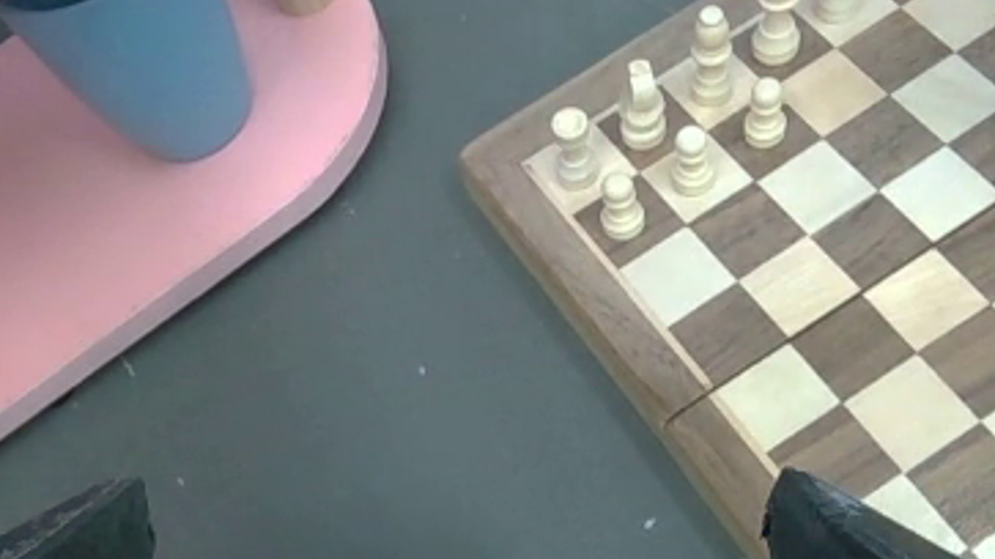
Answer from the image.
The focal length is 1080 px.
Operator: Within the frame, could more equal-width items be lined up side by side to the left of the board at (960, 302) than to its right?
Robot: yes
Operator: In photo terms, if a rope tied to the board at (960, 302) is pulled rightwards, does the board at (960, 302) move away from the centre or toward the centre?
Robot: away from the centre
